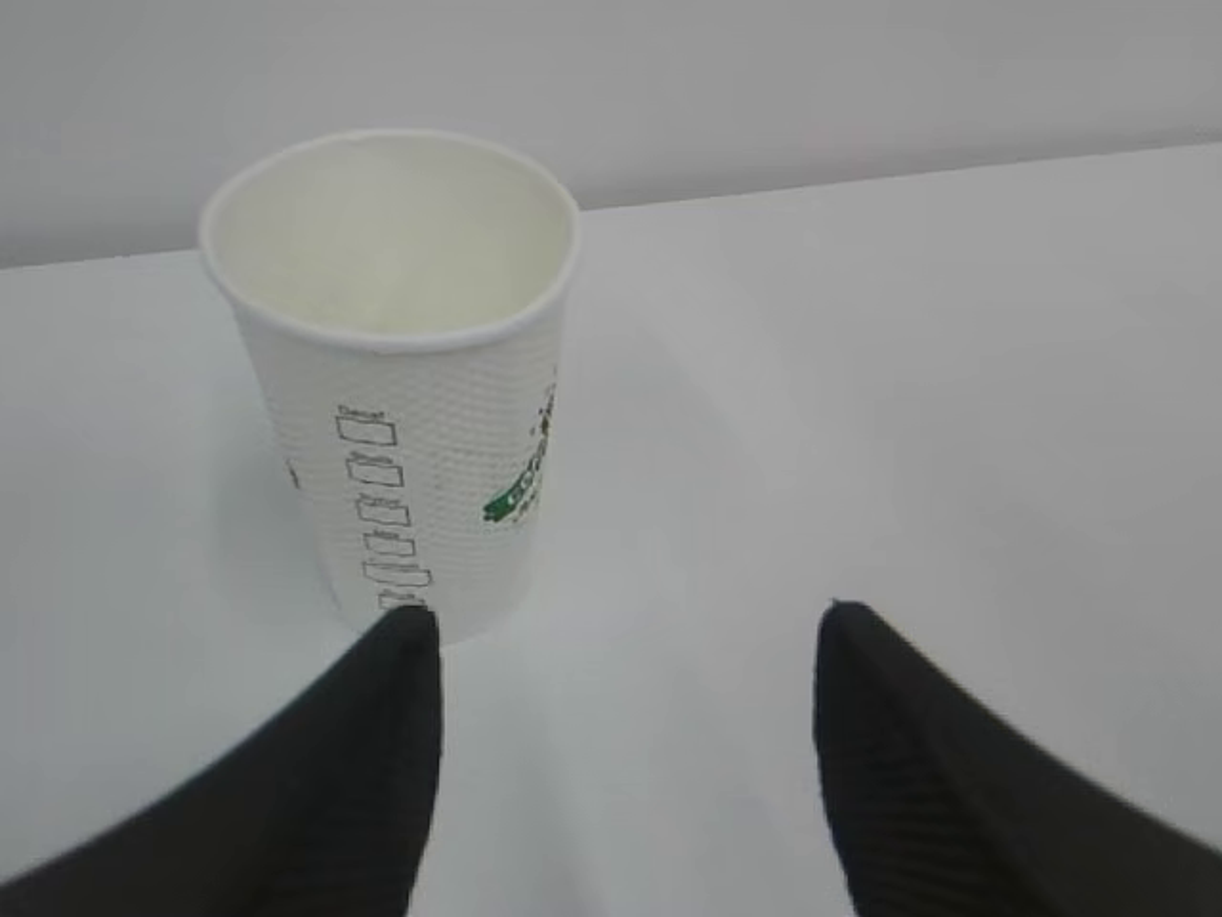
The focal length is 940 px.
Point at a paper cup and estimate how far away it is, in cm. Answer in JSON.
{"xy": [392, 266], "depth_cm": 25.8}
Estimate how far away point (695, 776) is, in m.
0.235
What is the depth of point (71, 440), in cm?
31.4
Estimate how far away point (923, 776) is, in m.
0.084
